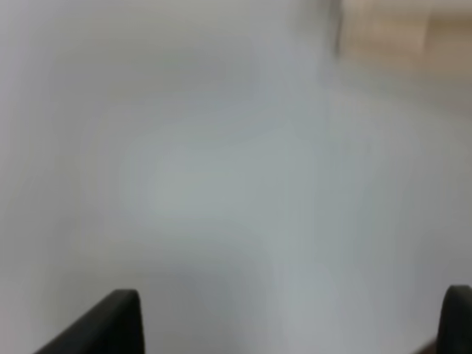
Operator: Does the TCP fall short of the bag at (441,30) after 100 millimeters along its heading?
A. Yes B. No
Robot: A.
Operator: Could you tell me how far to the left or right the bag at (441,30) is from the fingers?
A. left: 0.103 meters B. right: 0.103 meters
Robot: B.
